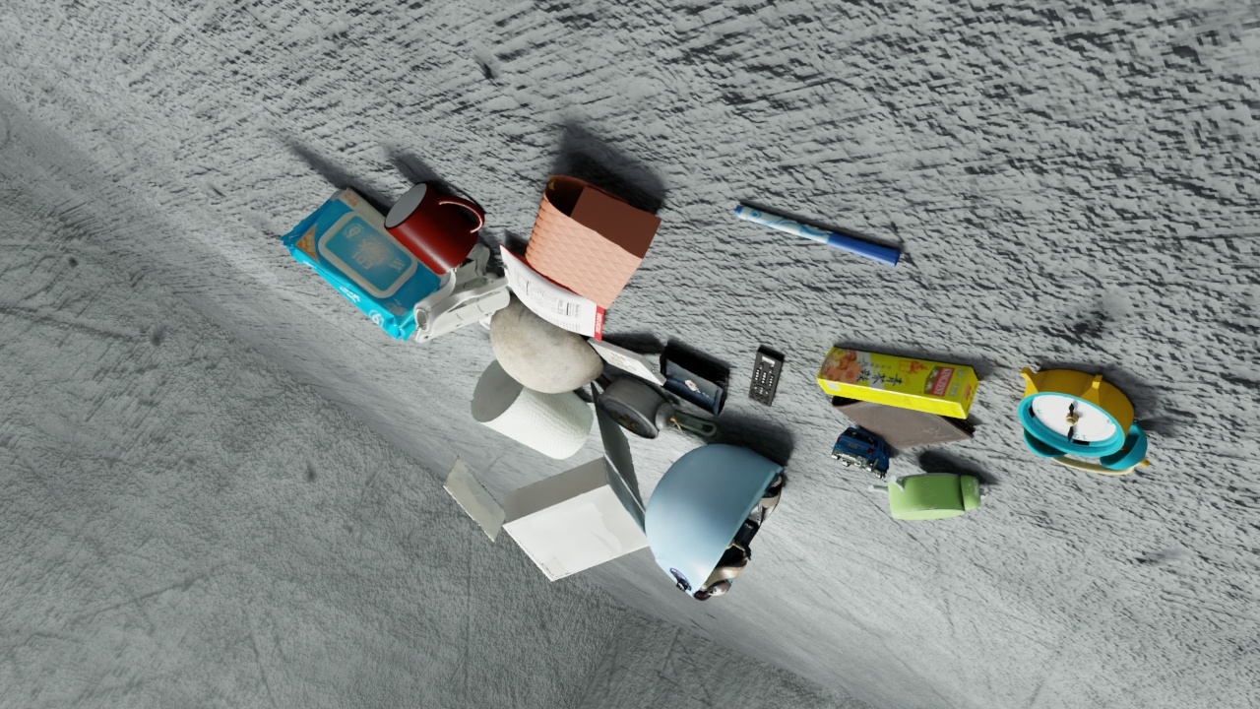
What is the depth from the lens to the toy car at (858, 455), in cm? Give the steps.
Edge pixels: (833, 445), (889, 466)
True size parallel to the image plane: about 6.8 cm
Size in pixels = sqrt((889 - 833)^2 + (466 - 445)^2) = 60 px
Focal length: about 900 px
Depth = focal length * true size / size in pixels = 900 * 6.8 / 60 = 102.0 cm
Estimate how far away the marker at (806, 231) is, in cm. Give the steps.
Edge pixels: (734, 210), (899, 259)
True size parallel to the image plane: about 14.1 cm
Size in pixels = sqrt((899 - 734)^2 + (259 - 210)^2) = 172 px
Depth = focal length * true size / size in pixels = 900 * 14.1 / 172 = 73.8 cm
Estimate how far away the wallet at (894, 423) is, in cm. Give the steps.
Edge pixels: (832, 404), (974, 430)
True size parallel to the image plane: about 14.9 cm
Size in pixels = sqrt((974 - 832)^2 + (430 - 404)^2) = 144 px
Depth = focal length * true size / size in pixels = 900 * 14.9 / 144 = 93.1 cm
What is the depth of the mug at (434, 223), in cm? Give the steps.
Edge pixels: (402, 194), (470, 251)
True size parallel to the image plane: about 10.3 cm
Size in pixels = sqrt((470 - 402)^2 + (251 - 194)^2) = 89 px
Depth = focal length * true size / size in pixels = 900 * 10.3 / 89 = 104.2 cm
